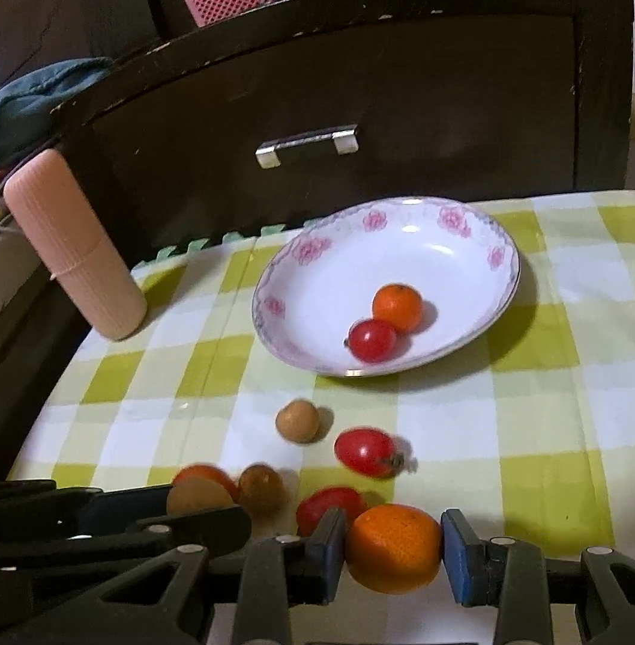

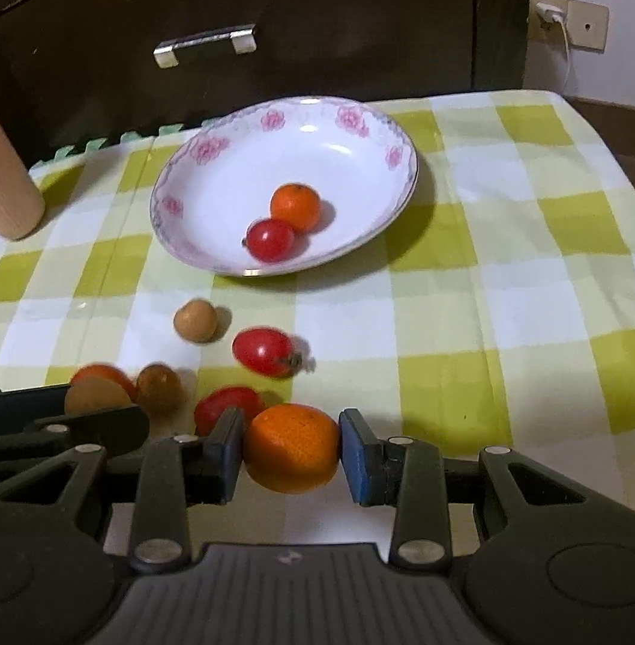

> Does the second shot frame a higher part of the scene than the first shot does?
no
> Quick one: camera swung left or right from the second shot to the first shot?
left
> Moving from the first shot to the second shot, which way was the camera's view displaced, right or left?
right
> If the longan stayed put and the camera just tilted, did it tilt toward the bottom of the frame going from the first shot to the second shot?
yes
